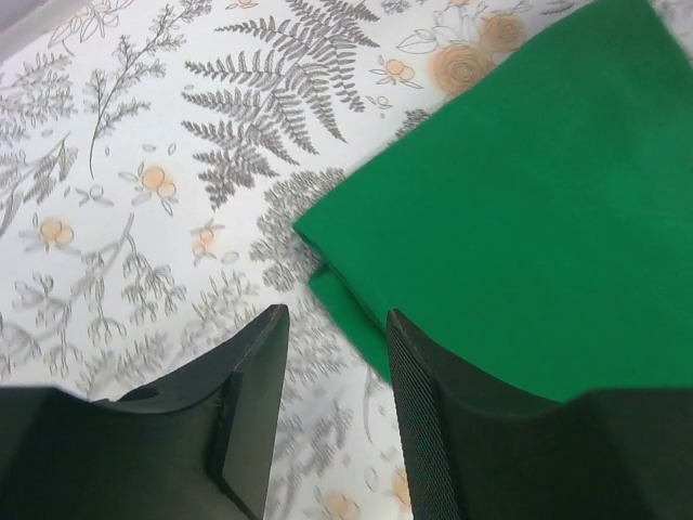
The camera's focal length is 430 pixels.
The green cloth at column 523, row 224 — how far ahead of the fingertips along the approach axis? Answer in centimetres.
7.8

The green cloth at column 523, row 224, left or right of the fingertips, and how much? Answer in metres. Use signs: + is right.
+0.099

